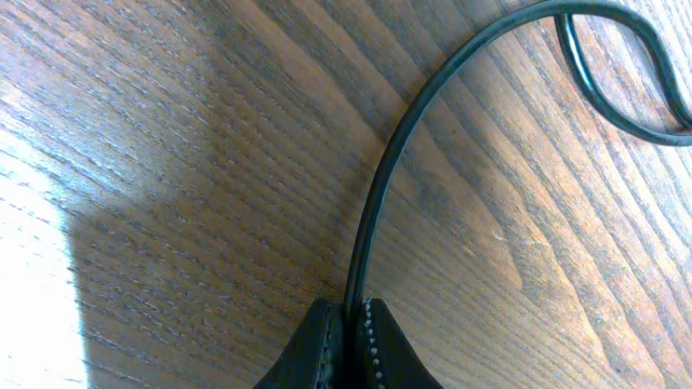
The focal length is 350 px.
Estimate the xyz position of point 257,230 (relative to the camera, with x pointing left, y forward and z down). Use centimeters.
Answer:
(2.3, 8.9, 0.9)

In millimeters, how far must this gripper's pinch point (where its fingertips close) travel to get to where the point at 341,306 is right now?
5

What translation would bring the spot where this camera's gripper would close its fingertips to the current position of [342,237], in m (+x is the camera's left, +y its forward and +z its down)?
(0.001, 0.003, -0.022)

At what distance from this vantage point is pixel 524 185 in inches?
4.84

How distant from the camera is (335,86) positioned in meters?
0.09

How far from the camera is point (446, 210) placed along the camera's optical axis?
0.11 metres

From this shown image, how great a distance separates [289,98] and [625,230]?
15.4 centimetres

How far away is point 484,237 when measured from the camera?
11.9cm

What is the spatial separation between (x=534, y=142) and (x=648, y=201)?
0.08 meters

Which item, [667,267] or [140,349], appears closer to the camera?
[140,349]

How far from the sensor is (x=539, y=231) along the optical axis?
129 millimetres

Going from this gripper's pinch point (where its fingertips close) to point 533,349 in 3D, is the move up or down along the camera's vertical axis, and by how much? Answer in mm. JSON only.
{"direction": "down", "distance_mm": 28}

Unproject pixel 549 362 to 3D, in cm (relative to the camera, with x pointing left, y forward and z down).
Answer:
(-8.4, 14.5, 7.0)

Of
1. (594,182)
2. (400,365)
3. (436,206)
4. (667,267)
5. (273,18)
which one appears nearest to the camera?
(400,365)

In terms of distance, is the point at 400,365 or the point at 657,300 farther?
the point at 657,300

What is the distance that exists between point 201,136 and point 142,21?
0.086 ft

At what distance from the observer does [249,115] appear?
0.276 ft

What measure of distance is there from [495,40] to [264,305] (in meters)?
0.10

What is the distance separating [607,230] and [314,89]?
0.14 meters

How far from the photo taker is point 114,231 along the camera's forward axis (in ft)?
0.25

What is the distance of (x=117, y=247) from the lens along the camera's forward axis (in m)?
0.08

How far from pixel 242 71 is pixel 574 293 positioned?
0.15 meters

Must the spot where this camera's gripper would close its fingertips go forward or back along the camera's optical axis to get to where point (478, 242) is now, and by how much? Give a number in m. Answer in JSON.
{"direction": "forward", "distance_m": 0.023}

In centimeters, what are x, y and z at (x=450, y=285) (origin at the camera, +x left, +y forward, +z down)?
(-3.4, 11.7, 3.0)

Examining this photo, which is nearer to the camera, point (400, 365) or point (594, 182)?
point (400, 365)

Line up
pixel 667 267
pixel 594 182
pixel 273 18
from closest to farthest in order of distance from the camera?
pixel 273 18 → pixel 594 182 → pixel 667 267

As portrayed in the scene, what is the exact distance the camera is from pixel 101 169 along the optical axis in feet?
0.24
